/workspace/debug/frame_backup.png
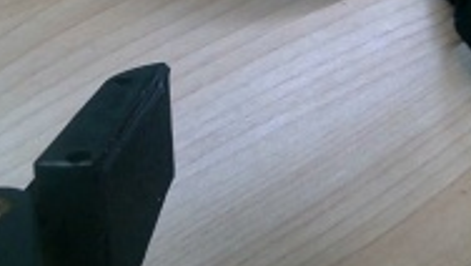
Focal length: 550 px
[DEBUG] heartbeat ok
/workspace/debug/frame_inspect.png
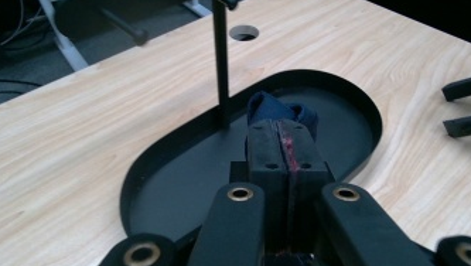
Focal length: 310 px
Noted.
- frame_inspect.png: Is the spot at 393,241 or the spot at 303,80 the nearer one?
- the spot at 393,241
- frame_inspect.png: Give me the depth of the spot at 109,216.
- 29.8 cm
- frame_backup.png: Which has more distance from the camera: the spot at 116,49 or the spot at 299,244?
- the spot at 116,49
